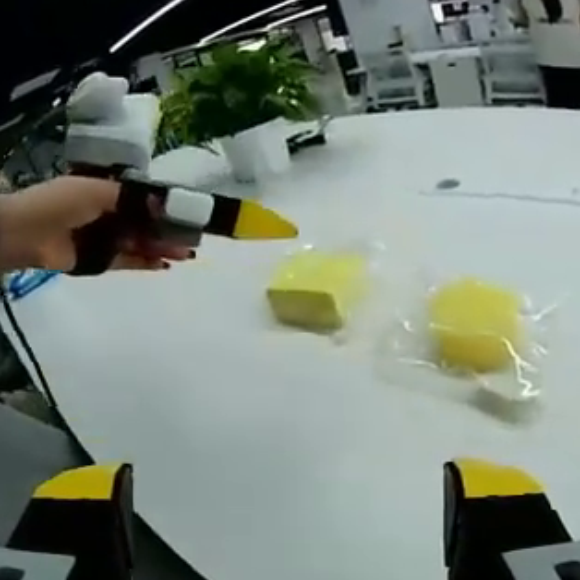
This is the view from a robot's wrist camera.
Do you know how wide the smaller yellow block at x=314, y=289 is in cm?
10.0 cm
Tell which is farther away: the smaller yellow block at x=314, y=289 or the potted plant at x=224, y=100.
the potted plant
